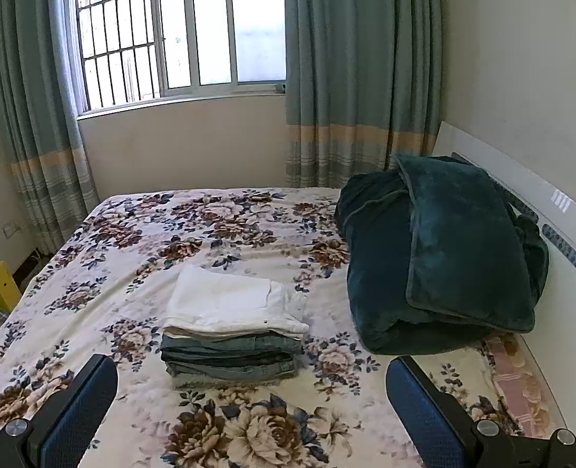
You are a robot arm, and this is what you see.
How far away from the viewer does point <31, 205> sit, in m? 1.73 meters.
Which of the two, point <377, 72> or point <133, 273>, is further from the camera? Point <377, 72>.
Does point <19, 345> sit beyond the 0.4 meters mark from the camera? Yes.
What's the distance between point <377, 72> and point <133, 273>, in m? 1.54 meters.
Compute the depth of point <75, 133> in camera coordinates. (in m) 1.59 meters.
